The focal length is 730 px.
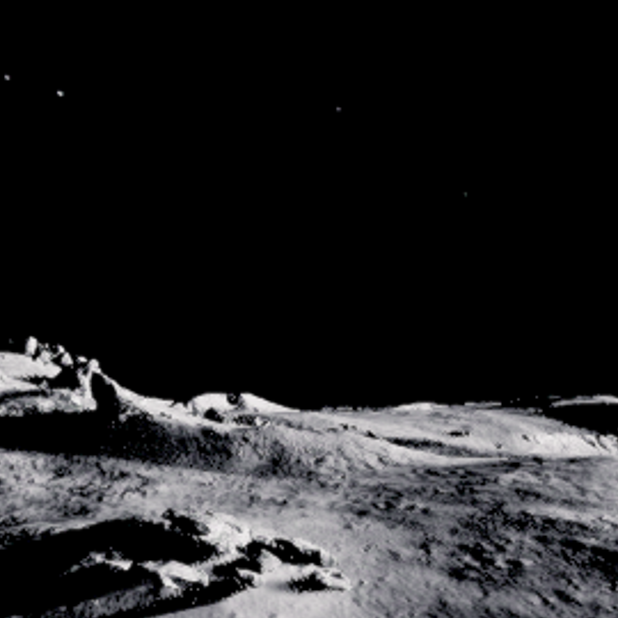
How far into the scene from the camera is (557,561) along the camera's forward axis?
17.8 metres

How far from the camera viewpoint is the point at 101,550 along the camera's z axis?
1712 centimetres

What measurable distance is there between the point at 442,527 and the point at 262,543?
255 inches

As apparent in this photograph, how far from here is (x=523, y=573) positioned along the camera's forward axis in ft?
56.2

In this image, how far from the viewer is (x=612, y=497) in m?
26.3

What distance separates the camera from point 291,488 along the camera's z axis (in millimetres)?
36005

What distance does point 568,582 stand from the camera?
52.8 feet

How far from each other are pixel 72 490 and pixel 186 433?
12116mm

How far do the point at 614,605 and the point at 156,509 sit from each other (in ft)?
67.4

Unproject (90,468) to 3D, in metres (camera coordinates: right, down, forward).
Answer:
(-12.22, 9.58, 43.58)

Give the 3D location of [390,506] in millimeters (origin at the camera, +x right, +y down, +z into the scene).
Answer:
(3087, 7679, 27007)

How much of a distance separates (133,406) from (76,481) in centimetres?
1273

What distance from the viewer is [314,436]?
51.9 m

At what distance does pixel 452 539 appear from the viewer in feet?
69.0

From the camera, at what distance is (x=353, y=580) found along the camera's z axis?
17.6m

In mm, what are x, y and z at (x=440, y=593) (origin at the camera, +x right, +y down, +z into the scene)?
(3051, 6750, 16053)

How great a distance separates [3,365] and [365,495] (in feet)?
204
